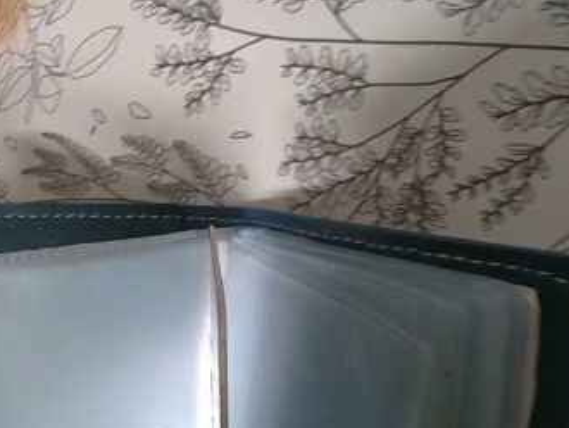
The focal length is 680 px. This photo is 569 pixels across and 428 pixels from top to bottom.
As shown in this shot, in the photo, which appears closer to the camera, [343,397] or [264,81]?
[343,397]

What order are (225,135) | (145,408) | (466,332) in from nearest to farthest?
(466,332)
(145,408)
(225,135)

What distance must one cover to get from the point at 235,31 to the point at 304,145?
30 mm

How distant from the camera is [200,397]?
13.1cm

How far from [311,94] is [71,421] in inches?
3.18

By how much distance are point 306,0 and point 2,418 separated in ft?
0.33

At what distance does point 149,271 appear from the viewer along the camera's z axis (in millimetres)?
127

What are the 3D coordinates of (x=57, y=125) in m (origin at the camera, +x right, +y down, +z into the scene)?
(-0.060, -0.024, 0.176)

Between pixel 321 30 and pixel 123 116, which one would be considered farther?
pixel 123 116

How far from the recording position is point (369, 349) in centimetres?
11.7

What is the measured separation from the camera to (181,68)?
0.16 meters

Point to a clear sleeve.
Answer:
[366, 375]

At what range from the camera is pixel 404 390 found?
11.3cm

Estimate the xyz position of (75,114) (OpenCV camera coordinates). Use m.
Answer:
(-0.054, -0.026, 0.173)

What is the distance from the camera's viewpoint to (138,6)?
16.0cm

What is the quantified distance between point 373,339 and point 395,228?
25 mm

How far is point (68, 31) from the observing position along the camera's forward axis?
0.563ft

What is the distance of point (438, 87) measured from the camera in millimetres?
130
